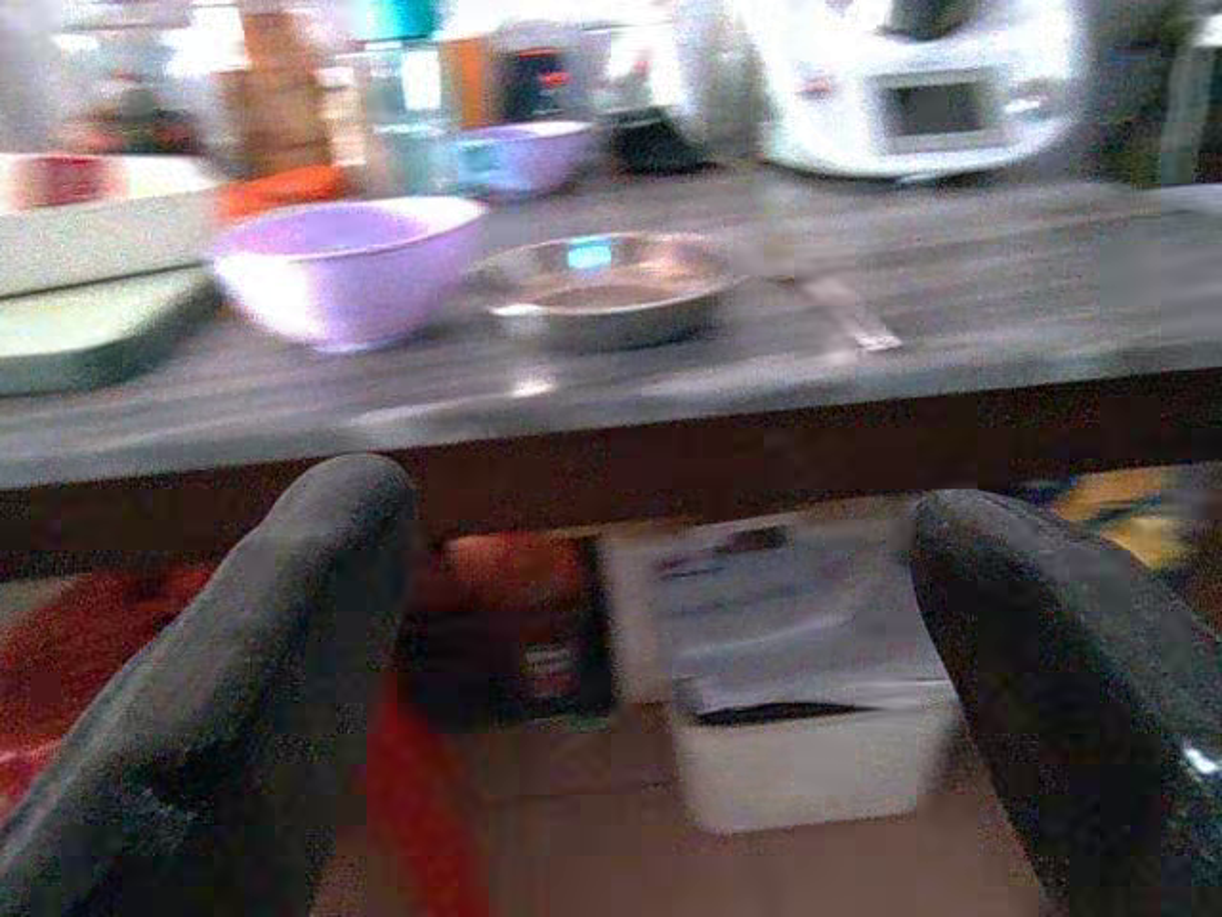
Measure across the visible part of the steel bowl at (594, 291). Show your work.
Physical size ≈ 13.8 cm
Endpoints: (476, 291), (726, 291)
Size in the image = 726 − 476 = 250 px
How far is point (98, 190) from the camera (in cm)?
53.9
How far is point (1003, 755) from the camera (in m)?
0.080
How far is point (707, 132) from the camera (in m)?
0.895
